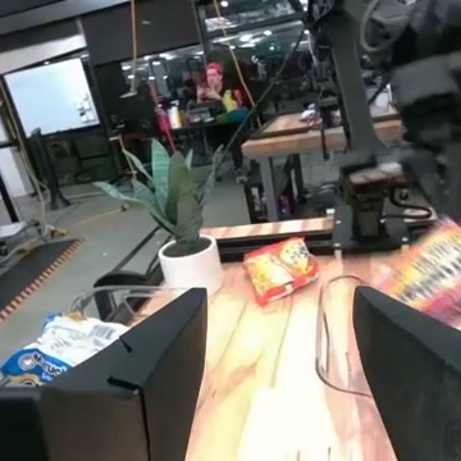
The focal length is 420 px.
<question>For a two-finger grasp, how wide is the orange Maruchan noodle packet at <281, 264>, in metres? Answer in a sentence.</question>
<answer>The physical width of the orange Maruchan noodle packet at <281, 264> comes out to 0.107 m.</answer>
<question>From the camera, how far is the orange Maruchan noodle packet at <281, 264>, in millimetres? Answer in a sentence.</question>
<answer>The depth of the orange Maruchan noodle packet at <281, 264> is 671 mm.</answer>
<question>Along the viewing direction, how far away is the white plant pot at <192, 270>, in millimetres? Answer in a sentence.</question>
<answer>The camera sees the white plant pot at <192, 270> at a depth of 666 mm.</answer>
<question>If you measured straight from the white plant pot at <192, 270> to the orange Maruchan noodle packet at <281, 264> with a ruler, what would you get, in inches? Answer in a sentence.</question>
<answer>The direct distance between the white plant pot at <192, 270> and the orange Maruchan noodle packet at <281, 264> works out to 5.6 in.</answer>
